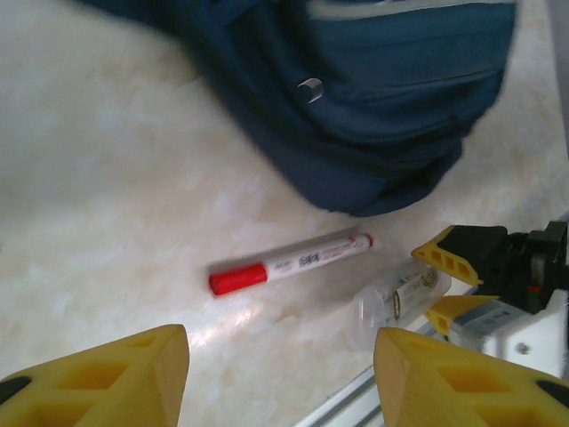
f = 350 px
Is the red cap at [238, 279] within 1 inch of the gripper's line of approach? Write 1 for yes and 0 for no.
0
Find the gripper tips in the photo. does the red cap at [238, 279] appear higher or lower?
The red cap at [238, 279] is higher in the photo.
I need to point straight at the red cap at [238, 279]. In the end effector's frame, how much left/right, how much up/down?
Move the gripper 1.1 inches left and 2.6 inches down.
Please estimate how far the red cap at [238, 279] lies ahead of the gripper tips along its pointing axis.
4.7 inches ahead.
